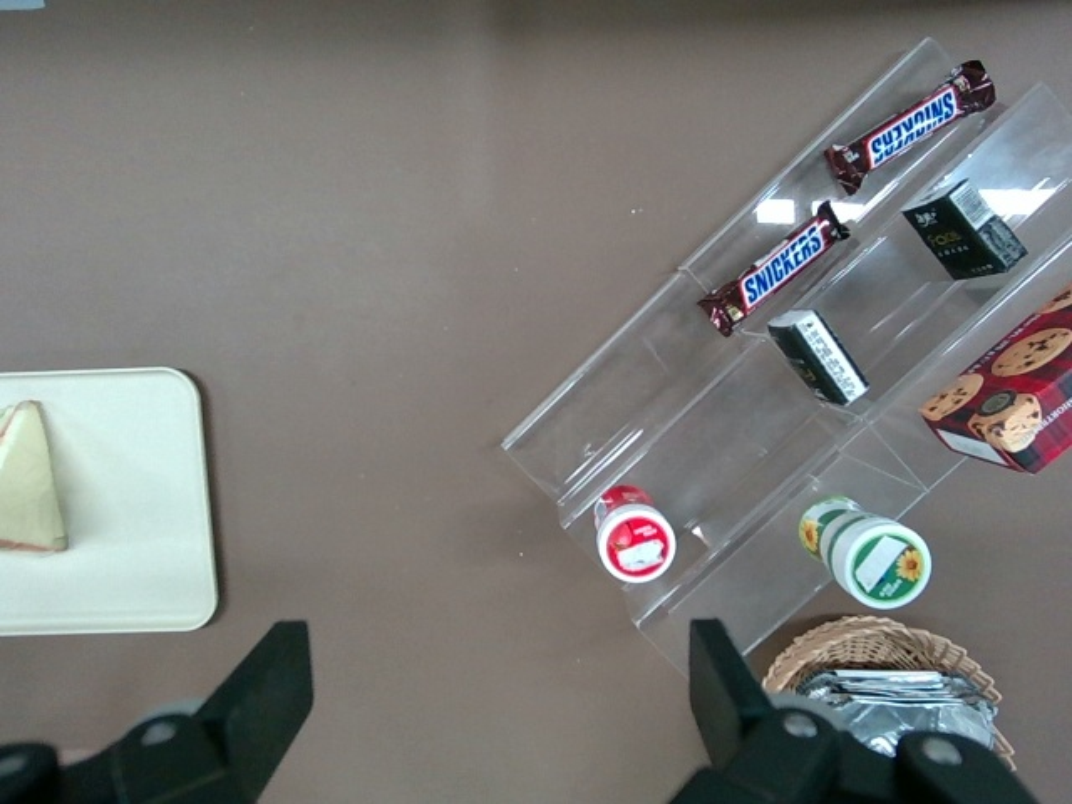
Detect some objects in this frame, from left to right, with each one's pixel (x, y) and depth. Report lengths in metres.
- red and white jar: [635, 541], 0.425 m
- clear plastic organizer: [726, 441], 0.614 m
- chocolate bar: [734, 302], 0.523 m
- small black box: [806, 340], 0.450 m
- wicker basket: [848, 642], 0.622 m
- green and white jar: [880, 561], 0.380 m

